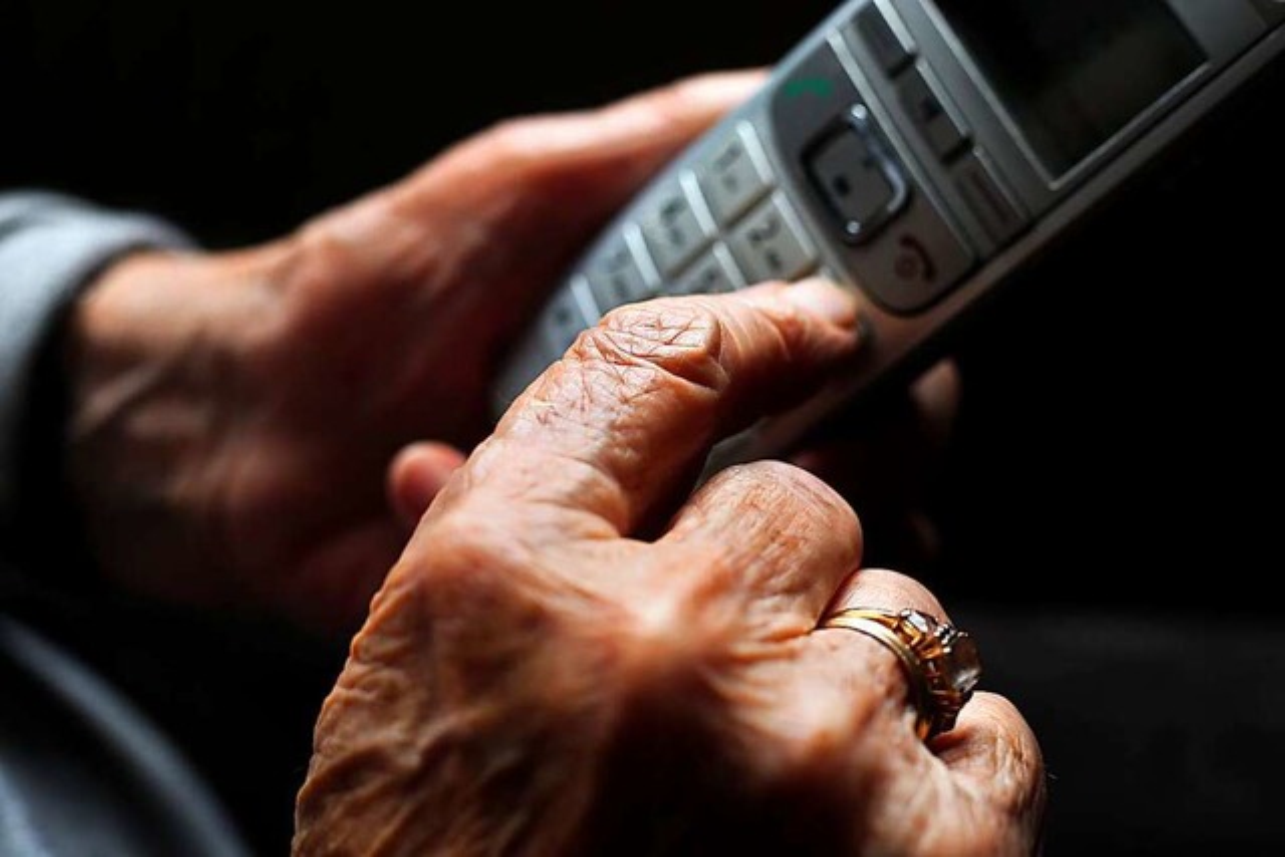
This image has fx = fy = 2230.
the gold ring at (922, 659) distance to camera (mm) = 274
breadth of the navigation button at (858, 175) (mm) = 18
